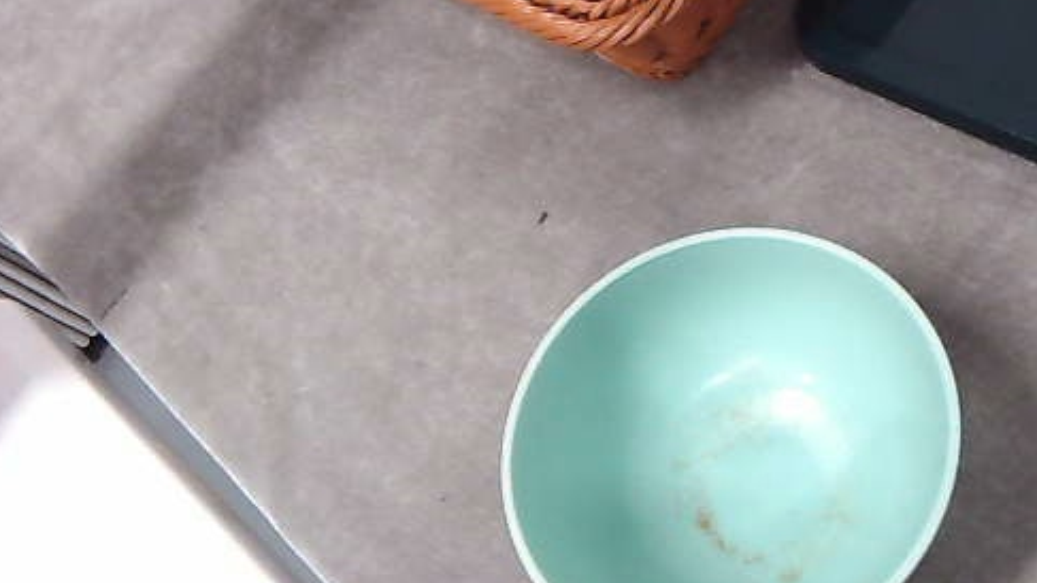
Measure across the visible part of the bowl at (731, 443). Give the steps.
Physical span ≈ 12.0 cm
Opposite edges: (523, 375), (943, 515)
Span in pixels = √((943 − 523)² + (515 − 375)²) = 443 px
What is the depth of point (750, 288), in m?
0.29
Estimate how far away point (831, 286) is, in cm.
27.4
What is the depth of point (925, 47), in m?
0.32
